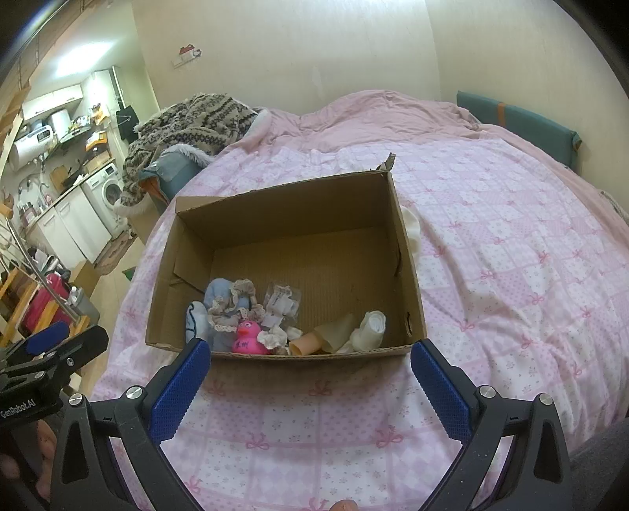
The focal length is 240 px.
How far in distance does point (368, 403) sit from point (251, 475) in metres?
0.141

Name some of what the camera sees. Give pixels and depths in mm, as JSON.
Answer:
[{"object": "white cloth", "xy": [412, 228], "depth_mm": 356}, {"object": "blue plush", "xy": [220, 293], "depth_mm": 285}, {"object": "pink rubber duck", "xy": [246, 338], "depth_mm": 254}, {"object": "open cardboard box", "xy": [405, 255], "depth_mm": 203}]

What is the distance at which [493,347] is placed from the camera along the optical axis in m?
0.210

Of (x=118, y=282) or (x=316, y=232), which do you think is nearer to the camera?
(x=316, y=232)

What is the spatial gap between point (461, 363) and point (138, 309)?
52.3 cm

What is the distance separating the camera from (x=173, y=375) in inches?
2.74

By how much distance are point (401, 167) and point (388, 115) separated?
75.0cm

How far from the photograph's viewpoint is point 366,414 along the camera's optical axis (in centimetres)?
20.2

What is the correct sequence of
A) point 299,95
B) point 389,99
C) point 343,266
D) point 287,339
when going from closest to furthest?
point 287,339, point 343,266, point 389,99, point 299,95

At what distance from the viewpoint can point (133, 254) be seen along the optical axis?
166.2cm

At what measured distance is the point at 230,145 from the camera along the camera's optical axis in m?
0.786

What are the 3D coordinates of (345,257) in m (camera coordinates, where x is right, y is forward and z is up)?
(0.044, 0.318, 0.020)

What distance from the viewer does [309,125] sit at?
49.45 inches

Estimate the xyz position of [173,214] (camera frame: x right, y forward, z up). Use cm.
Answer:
(-33.7, 50.4, 14.2)

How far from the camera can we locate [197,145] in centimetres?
65.6

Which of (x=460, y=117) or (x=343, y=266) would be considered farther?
(x=460, y=117)

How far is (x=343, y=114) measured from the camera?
3.929 ft

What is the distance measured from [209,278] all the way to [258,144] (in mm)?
831
